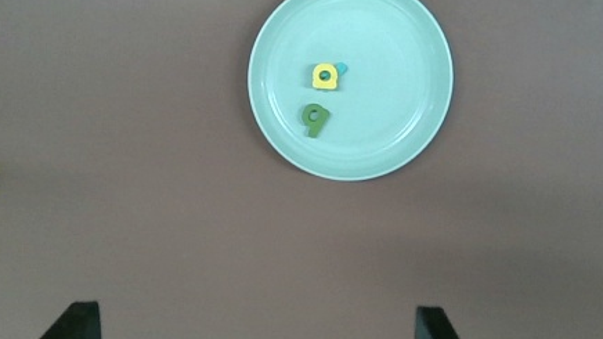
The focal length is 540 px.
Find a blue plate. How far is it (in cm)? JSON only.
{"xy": [364, 24], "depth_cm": 52.8}
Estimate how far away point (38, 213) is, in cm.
57.6
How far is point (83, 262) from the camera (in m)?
0.58
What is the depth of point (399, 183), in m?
0.56
